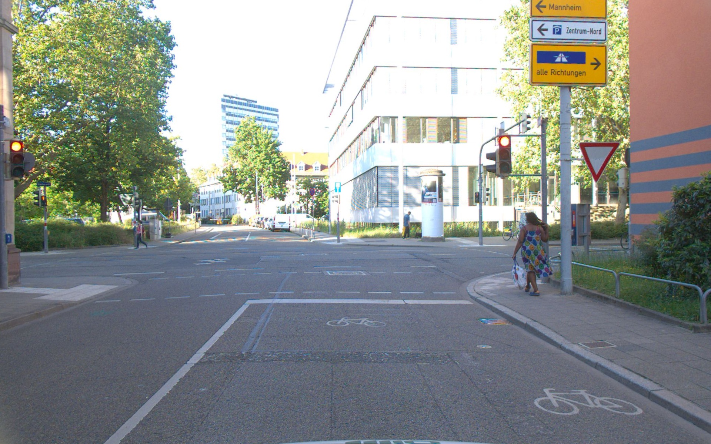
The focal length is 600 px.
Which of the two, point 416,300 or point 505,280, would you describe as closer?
point 416,300

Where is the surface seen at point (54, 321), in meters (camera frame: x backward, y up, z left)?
(-9.95, -1.64, 5.10)

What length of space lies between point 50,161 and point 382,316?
30.7 metres

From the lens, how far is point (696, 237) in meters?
9.07

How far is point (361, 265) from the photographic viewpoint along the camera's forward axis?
19.0 meters

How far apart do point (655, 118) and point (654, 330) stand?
10180mm

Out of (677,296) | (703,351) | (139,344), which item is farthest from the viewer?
(677,296)

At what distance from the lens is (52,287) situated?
14.3 meters

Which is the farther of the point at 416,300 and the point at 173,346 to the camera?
the point at 416,300

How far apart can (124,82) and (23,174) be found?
67.6 feet

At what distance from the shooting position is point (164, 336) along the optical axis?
8.24 m

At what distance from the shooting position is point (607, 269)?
1263cm

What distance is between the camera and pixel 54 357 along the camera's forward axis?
7.20m

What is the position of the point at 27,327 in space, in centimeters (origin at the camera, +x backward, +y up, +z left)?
(-940, -164, 526)

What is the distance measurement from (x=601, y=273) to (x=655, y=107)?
673 centimetres

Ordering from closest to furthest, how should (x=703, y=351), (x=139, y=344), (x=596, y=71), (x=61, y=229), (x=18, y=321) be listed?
(x=703, y=351) < (x=139, y=344) < (x=18, y=321) < (x=596, y=71) < (x=61, y=229)

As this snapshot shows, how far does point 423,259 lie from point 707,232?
1279 cm

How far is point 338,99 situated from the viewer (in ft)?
257

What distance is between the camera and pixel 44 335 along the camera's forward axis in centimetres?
879

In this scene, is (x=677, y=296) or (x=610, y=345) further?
(x=677, y=296)

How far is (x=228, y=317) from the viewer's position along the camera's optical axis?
9.45m

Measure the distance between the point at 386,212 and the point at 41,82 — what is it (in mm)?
25964

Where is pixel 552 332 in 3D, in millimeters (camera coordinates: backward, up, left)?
(-8185, -1489, -2619)
